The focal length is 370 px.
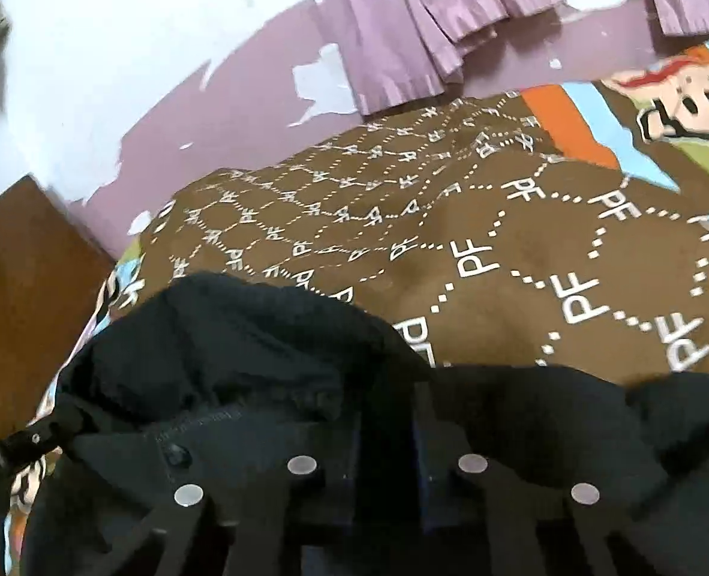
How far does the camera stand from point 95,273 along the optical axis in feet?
3.155

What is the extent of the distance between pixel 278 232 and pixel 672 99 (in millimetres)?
694

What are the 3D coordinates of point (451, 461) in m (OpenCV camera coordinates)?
(0.022, 0.040, 0.076)

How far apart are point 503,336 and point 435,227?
107mm

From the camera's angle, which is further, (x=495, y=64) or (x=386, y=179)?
(x=495, y=64)

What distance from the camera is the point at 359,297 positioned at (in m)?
0.268

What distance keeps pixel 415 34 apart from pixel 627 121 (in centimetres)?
39.6

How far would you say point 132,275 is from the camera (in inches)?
25.34

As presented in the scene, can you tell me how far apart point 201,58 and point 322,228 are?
582 millimetres

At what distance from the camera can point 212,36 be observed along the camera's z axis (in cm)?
64.5

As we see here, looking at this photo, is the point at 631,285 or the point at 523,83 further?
the point at 523,83

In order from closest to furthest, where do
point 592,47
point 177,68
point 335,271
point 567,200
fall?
1. point 567,200
2. point 335,271
3. point 592,47
4. point 177,68

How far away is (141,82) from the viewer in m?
0.709

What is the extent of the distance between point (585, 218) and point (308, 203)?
0.436 metres

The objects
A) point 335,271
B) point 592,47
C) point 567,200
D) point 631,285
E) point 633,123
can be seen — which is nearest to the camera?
point 631,285

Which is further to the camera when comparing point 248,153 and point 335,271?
point 248,153

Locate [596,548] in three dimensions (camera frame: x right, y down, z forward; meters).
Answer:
(0.042, 0.046, 0.042)

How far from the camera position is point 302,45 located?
0.664 m

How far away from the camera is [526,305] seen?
7.68 inches

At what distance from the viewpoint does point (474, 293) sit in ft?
0.706

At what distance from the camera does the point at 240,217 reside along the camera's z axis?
56.4 centimetres

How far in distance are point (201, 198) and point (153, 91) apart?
1.401 ft

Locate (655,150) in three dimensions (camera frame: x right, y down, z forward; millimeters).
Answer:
(391, -188, 341)
